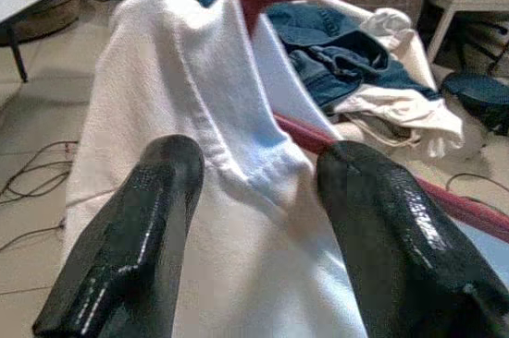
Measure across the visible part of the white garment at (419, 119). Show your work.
Actual span ≈ 15.5 cm
Edges: (356, 90), (463, 140)
Span in pixels = √((463 − 356)² + (140 − 90)²) = 118 px
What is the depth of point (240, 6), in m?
0.09
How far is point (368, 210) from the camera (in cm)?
7.2
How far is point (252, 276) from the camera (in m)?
0.11
